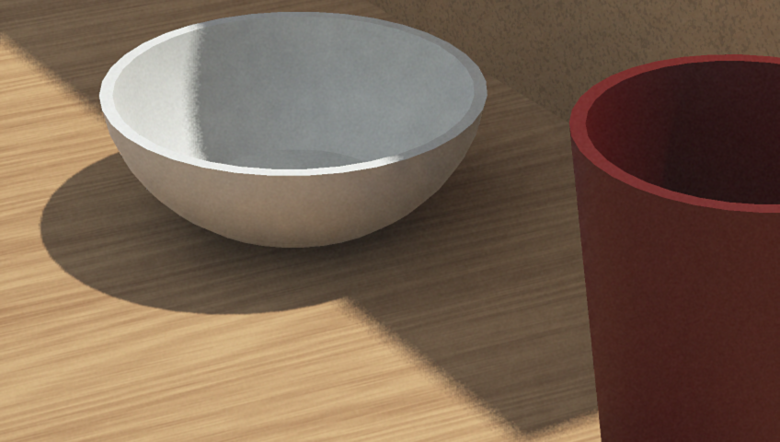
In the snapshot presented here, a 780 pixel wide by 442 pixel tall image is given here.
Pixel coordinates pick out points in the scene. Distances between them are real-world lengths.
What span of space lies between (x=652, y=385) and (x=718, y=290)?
2.8cm

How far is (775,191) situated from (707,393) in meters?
0.057

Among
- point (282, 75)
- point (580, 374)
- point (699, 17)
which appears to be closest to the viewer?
point (580, 374)

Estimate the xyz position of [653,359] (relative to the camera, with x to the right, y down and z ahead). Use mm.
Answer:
(48, 25, 474)

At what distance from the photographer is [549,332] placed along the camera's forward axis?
22.34 inches

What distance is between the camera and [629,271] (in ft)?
1.534

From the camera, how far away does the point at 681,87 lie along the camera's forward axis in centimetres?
50.4

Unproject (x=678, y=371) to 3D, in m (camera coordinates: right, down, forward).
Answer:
(0.052, 0.027, 0.472)

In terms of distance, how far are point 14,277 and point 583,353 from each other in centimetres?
13.1

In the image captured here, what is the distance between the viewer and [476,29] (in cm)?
68.6

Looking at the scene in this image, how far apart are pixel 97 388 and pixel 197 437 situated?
0.096 feet

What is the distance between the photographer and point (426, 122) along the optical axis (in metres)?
0.627

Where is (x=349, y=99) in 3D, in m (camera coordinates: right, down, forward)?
(-0.010, -0.030, 0.641)

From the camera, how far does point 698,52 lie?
0.608m

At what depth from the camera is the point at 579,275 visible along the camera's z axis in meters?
0.590

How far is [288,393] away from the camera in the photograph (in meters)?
0.545

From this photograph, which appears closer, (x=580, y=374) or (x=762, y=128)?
(x=762, y=128)

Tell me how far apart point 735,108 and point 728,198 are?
1.9 cm

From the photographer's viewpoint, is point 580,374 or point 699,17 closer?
point 580,374

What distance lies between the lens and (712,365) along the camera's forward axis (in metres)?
0.468

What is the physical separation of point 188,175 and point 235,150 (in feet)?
0.206

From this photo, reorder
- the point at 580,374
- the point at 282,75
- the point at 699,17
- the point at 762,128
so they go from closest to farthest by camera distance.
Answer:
the point at 762,128
the point at 580,374
the point at 699,17
the point at 282,75
